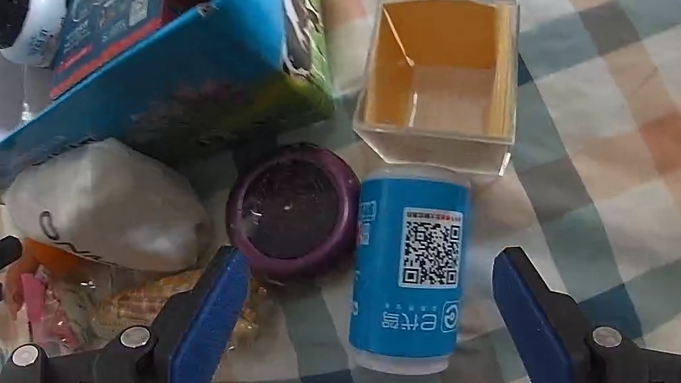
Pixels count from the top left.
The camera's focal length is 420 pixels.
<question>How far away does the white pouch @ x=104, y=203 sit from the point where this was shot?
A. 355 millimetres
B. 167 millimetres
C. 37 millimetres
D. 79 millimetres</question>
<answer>B</answer>
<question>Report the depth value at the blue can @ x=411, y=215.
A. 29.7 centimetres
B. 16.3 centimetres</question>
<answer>B</answer>
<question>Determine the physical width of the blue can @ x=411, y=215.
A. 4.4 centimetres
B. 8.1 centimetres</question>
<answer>A</answer>
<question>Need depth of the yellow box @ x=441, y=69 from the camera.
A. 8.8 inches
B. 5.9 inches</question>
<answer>A</answer>
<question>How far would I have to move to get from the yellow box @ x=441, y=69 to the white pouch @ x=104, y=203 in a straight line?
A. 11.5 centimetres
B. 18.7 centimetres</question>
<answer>B</answer>
